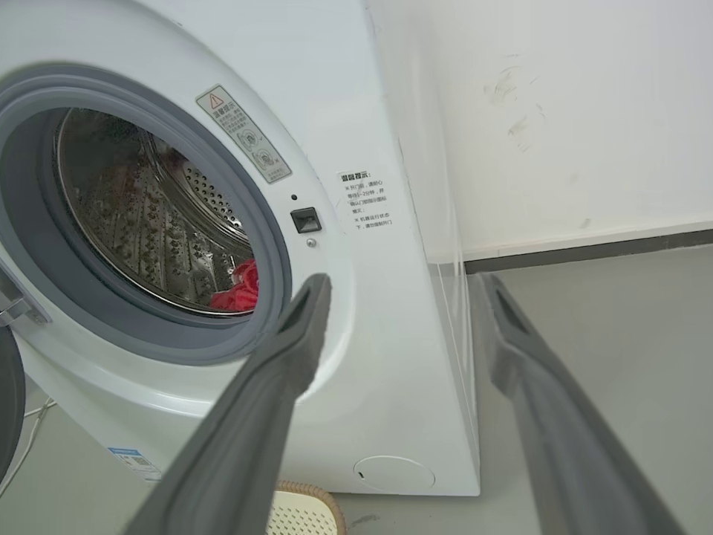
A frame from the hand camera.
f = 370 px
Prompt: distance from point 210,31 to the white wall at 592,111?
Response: 0.765 m

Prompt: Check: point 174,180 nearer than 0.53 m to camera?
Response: No

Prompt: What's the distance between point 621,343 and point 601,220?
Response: 0.322 m

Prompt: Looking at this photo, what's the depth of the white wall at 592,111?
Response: 0.702 m

